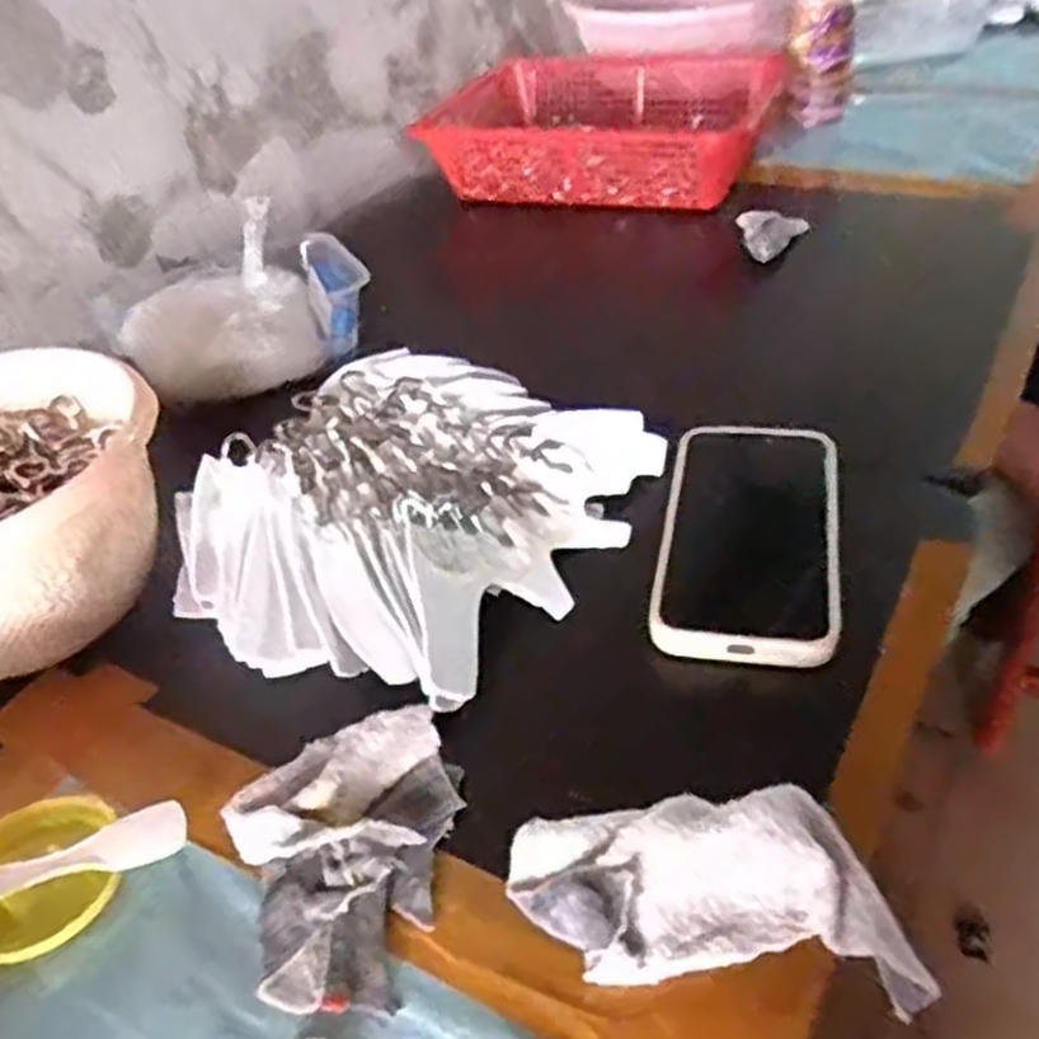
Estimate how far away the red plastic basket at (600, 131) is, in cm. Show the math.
Opposite edges: (409, 131), (761, 131)
Actual size ≈ 33.0 cm
Size in pixels = 761 − 409 = 352 px
Focal length ≈ 980 px
Distance from the camera = focal length × actual size / size in pixels = 980 × 33.0 / 352 = 91.9 cm
